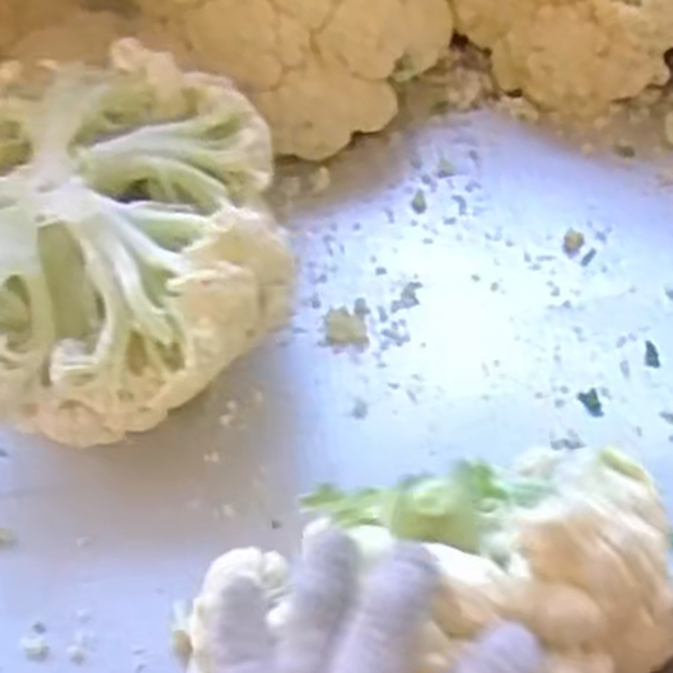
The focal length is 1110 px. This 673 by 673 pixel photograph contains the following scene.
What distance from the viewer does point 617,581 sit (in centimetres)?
37.4

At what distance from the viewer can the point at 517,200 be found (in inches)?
27.20

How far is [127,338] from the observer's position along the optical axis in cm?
54.5

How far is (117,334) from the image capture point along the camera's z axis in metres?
0.55

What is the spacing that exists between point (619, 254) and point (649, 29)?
132 mm

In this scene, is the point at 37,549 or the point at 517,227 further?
the point at 517,227

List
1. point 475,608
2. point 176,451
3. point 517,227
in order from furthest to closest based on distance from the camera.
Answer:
point 517,227
point 176,451
point 475,608

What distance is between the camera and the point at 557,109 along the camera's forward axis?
2.339ft

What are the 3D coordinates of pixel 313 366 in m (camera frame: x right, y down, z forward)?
(-0.012, 0.018, 0.633)

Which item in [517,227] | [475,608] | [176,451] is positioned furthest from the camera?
[517,227]

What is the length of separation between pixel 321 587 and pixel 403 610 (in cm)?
2.9

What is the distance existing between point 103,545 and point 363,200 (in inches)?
10.33

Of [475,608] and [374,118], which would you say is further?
[374,118]

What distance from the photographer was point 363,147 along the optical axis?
721 millimetres

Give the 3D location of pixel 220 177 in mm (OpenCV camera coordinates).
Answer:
(-58, -78, 594)

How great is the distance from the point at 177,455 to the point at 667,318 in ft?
0.94

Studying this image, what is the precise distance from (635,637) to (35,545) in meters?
0.33

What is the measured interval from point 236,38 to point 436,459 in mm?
262

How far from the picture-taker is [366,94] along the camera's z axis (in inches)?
27.37

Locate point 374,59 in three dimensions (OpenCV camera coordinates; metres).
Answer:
(0.024, -0.158, 0.681)

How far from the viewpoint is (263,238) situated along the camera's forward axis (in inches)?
21.40

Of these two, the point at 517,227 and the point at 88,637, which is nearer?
the point at 88,637

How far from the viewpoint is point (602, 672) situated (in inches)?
15.34
